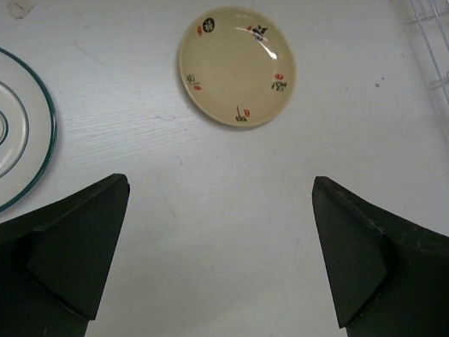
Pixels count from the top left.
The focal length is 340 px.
Prompt: Imagine wiping the image blank with a sideways stroke beginning at the right border. Does the white plate at (9,115) vanish ahead of the centre point?
Response: No.

Prompt: Would nudging the camera leftward bring the white plate at (9,115) closer to the middle of the view?
Response: Yes.

